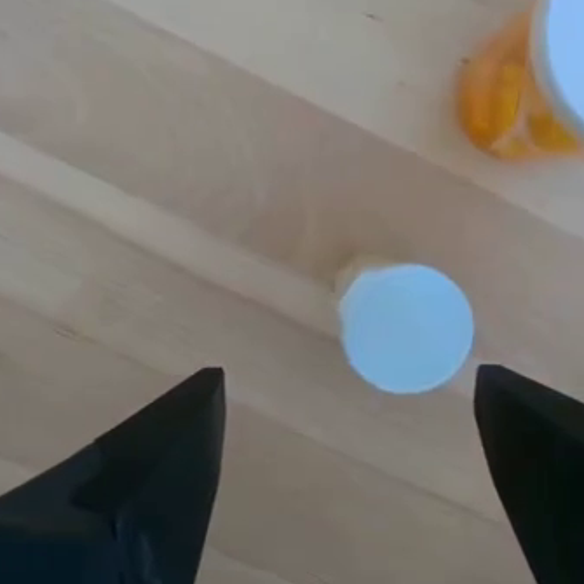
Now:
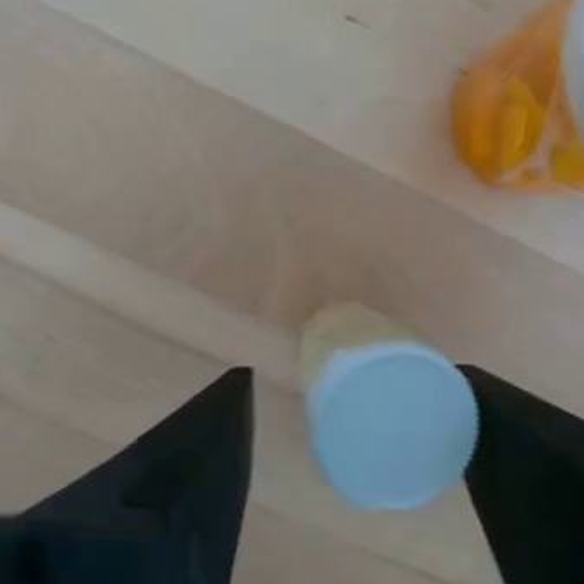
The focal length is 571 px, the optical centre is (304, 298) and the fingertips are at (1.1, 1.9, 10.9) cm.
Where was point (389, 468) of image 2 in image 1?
[404, 360]
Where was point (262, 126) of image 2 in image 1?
[296, 108]
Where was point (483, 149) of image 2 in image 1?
[482, 123]
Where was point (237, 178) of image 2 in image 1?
[276, 152]
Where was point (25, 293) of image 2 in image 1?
[100, 247]
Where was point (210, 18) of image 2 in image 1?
[254, 17]
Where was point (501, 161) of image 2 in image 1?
[497, 132]
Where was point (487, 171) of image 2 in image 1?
[482, 140]
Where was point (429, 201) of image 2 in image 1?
[437, 170]
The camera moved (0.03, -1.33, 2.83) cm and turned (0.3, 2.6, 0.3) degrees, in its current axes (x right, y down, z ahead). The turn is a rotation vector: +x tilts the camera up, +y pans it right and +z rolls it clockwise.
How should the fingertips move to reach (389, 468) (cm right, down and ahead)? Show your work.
Same point in image 1: (404, 360)
Lens distortion: small
Without the rotation = (404, 360) rotated by (-0.3, -2.6, -0.3) degrees = (378, 362)
Disparity in y = 362 - 468 = -106 px
Pixels from centre = 362 - 298 = 64 px
Depth = (focal length * move down - pixels from centre * move ahead) / disparity = (571 * (-1.33) - 64 * 2.83) / (-106) = (-759.43 - 181.12) / (-106) = -940.55 / (-106) = 8.9 cm
Right of the camera = (x - centre x) * depth / focal length = (389 - 304) * 8.9 / 571 = 1.3 cm
Down from the camera = (y - centre y) * depth / focal length = (468 - 298) * 8.9 / 571 = 2.6 cm
Offset = (right, down, depth) - fingertips = (1.3, 2.6, 8.9) - (1.1, 1.9, 10.9) = (0.2, 0.7, -2.0) cm
Between the fingers? yes
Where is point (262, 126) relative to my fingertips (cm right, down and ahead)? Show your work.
Same point in image 1: (296, 108)
Lens distortion: small
Without the rotation = (296, 108) rotated by (-0.3, -2.6, -0.3) degrees = (269, 111)
Disparity in y = 111 - 126 = -15 px
Pixels from centre = 111 - 298 = -187 px
Depth = (focal length * move down - pixels from centre * move ahead) / disparity = (571 * (-1.33) - (-187) * 2.83) / (-15) = (-759.43 - (-529.21)) / (-15) = -230.22 / (-15) = 15.3 cm
Right of the camera = (x - centre x) * depth / focal length = (262 - 304) * 15.3 / 571 = -1.1 cm
Down from the camera = (y - centre y) * depth / focal length = (126 - 298) * 15.3 / 571 = -4.6 cm
Offset = (right, down, depth) - fingertips = (-1.1, -4.6, 15.3) - (1.1, 1.9, 10.9) = (-2.2, -6.5, 4.4) cm
Between the fingers? no
